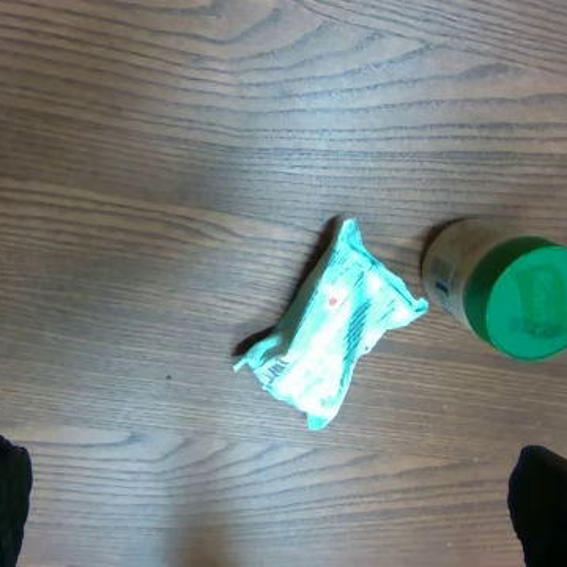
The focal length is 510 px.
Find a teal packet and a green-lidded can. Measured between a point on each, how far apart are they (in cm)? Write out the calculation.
Teal packet: at (355, 301), depth ≈ 31.2 cm
Green-lidded can: at (512, 282), depth ≈ 26.5 cm
Gap in the image plane ≈ 7.5 cm
Depth gap = 31.2 - 26.5 = 4.7 cm
Total distance = √(gap in the image plane² + depth gap²) = √(7.5² + 4.7²) = 8.9 cm
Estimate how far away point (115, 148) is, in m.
0.301
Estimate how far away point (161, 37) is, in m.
0.286
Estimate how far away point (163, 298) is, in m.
0.331
